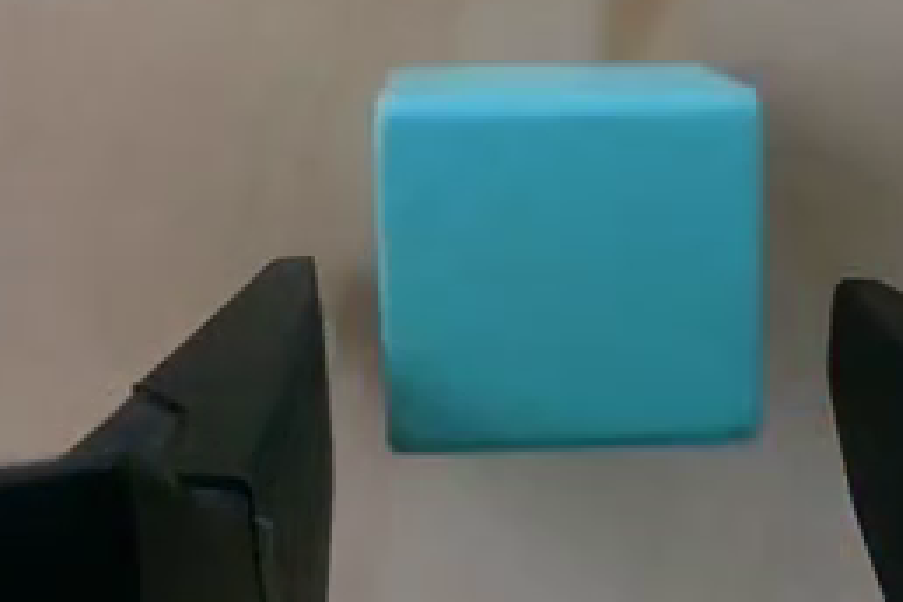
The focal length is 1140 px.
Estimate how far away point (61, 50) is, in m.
0.111
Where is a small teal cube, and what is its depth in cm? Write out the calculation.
Pixel: (565, 169)
Opposite edges: (381, 260), (762, 253)
Size in the image = sqrt((762 - 381)^2 + (260 - 253)^2) = 381 px
True size ≈ 3.0 cm
Distance = focal length * true size / size in the image = 1140 * 3.0 / 381 = 9.0 cm
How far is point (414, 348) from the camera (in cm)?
9.1
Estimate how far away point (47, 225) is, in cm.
11.4
